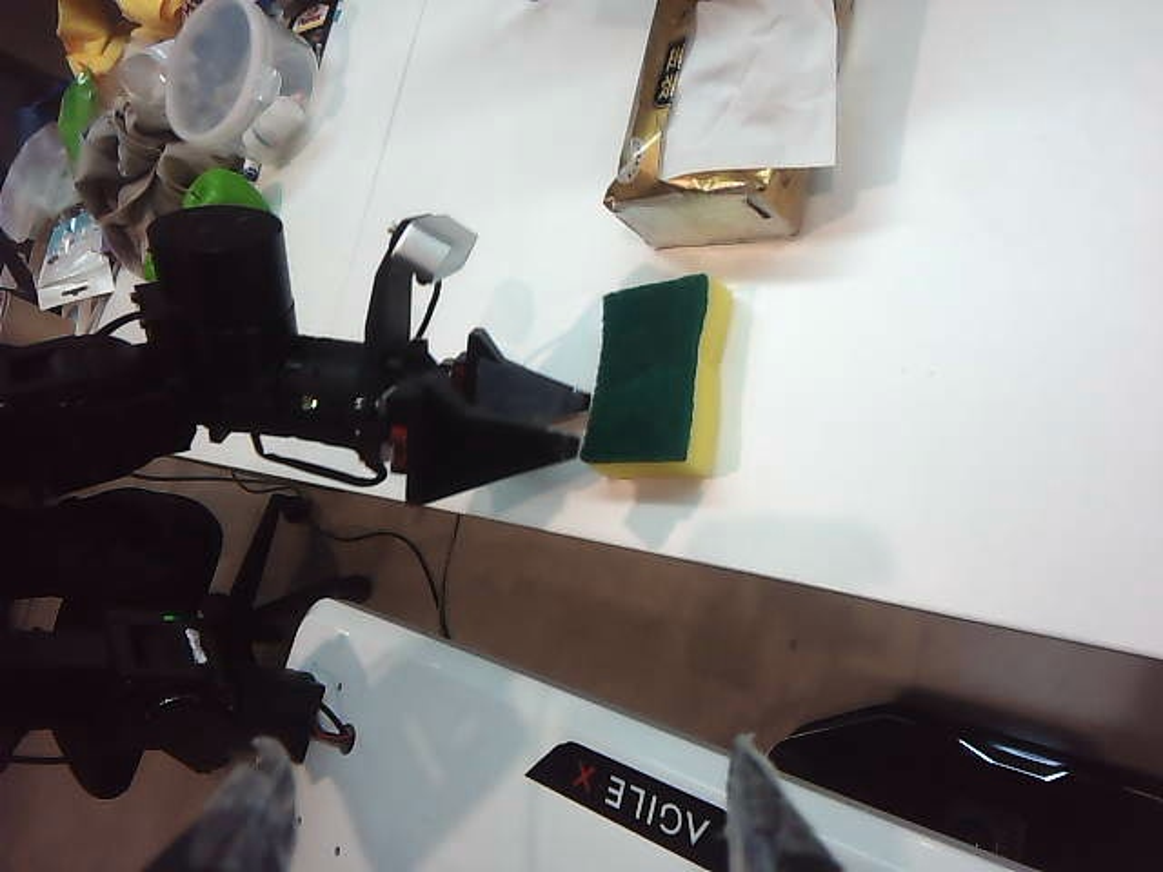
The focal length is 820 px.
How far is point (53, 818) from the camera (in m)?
2.528
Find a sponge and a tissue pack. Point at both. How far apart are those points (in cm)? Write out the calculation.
Sponge: pixel (651, 426), depth ≈ 42.6 cm
Tissue pack: pixel (709, 208), depth ≈ 42.7 cm
Offset in the image plane ≈ 11.6 cm
Depth offset = 42.7 − 42.6 = 0.1 cm
Total distance = √(offset in the image plane² + depth offset²) = √(11.6² + 0.1²) = 11.6 cm
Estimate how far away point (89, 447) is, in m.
0.385
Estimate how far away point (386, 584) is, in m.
1.892
